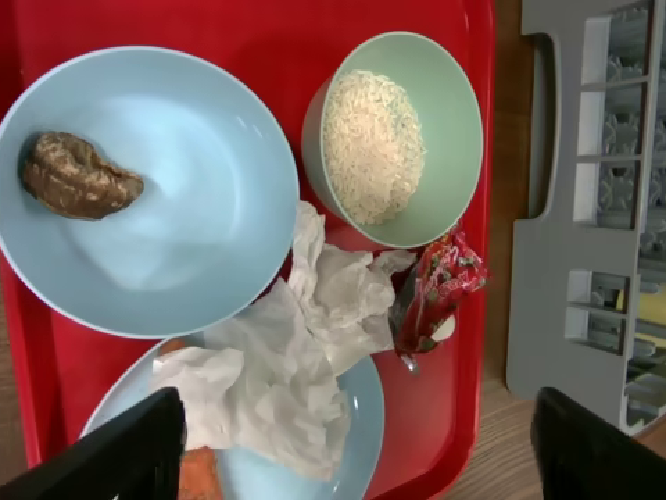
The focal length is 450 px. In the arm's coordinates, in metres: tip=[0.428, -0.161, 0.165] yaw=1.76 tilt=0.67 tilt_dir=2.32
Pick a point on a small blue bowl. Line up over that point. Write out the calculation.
Small blue bowl: pixel (150, 271)
Spot straight below the gripper: (184, 284)
Error right in the picture ≈ -0.015 m
Error up in the picture ≈ 0.006 m
Picture right, in the arm's axes = (cos(yaw), sin(yaw)) = (cos(1.76), sin(1.76)) = (-0.188, 0.982)
Picture up, in the arm's axes = (-sin(yaw), cos(yaw)) = (-0.982, -0.188)
Move = error right × picture right + error up × picture up = -0.015 × (-0.188, 0.982) + 0.006 × (-0.982, -0.188) = (-0.003, -0.016) m
New position = tip + move = (0.428, -0.161) + (-0.003, -0.016) = (0.425, -0.177) m
Length of the move = √((-0.003)² + (-0.016)²) = 0.016 m
Already lined up (within 0.02 m)? 0.016 < 0.02, so yes
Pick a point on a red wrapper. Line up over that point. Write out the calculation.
Red wrapper: pixel (450, 272)
Spot straight below the gripper: (184, 284)
Error right in the picture ≈ 0.194 m
Error up in the picture ≈ -0.012 m (as if seen from straight overhead; perspective puts the point's pixel above the landing spot)
Picture right, in the arm's axes = (cos(yaw), sin(yaw)) = (cos(1.76), sin(1.76)) = (-0.188, 0.982)
Picture up, in the arm's axes = (-sin(yaw), cos(yaw)) = (-0.982, -0.188)
Move = error right × picture right + error up × picture up = 0.194 × (-0.188, 0.982) + (-0.012) × (-0.982, -0.188) = (-0.025, 0.193) m
New position = tip + move = (0.428, -0.161) + (-0.025, 0.193) = (0.403, 0.032) m
Length of the move = √((-0.025)² + 0.193²) = 0.195 m
Already lined up (within 0.02 m)? 0.195 ≥ 0.02, so no
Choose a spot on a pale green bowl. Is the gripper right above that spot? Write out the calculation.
Pale green bowl: pixel (400, 54)
Spot straight below the gripper: (184, 284)
Error right in the picture ≈ 0.121 m
Error up in the picture ≈ 0.128 m
Picture right, in the arm's axes = (cos(yaw), sin(yaw)) = (cos(1.76), sin(1.76)) = (-0.188, 0.982)
Picture up, in the arm's axes = (-sin(yaw), cos(yaw)) = (-0.982, -0.188)
Move = error right × picture right + error up × picture up = 0.121 × (-0.188, 0.982) + 0.128 × (-0.982, -0.188) = (-0.148, 0.095) m
New position = tip + move = (0.428, -0.161) + (-0.148, 0.095) = (0.280, -0.066) m
Length of the move = √((-0.148)² + 0.095²) = 0.176 m
Lined up (within 0.02 m)? 0.176 ≥ 0.02, so no
